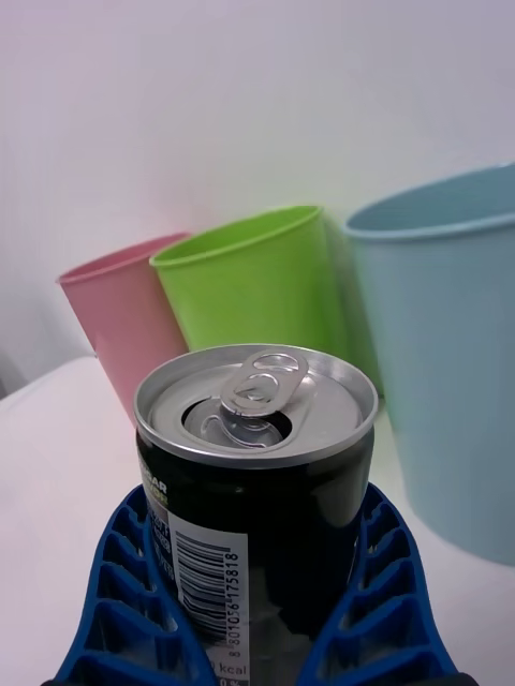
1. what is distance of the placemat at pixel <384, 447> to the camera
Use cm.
Not found.
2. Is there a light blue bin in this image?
Yes.
